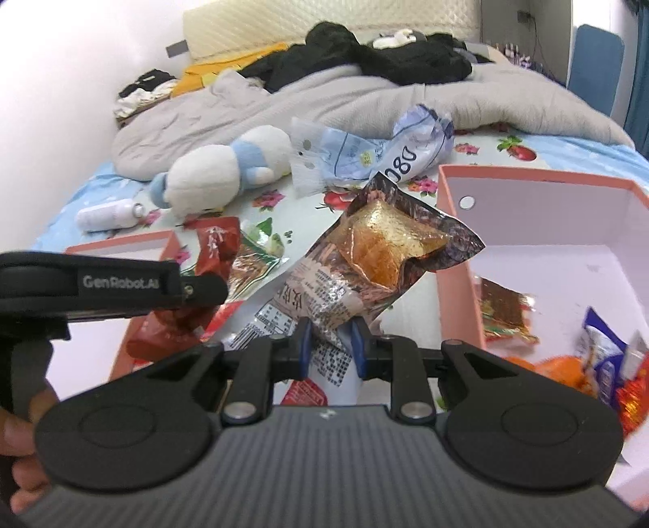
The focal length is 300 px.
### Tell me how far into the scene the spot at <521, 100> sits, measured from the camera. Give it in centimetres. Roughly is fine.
52

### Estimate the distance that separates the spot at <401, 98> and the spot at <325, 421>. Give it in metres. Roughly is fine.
0.63

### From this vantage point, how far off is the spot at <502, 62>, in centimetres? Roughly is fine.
106

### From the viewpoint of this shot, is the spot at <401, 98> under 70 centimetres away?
Yes

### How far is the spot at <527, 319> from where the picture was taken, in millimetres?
266

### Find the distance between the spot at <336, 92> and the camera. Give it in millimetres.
582

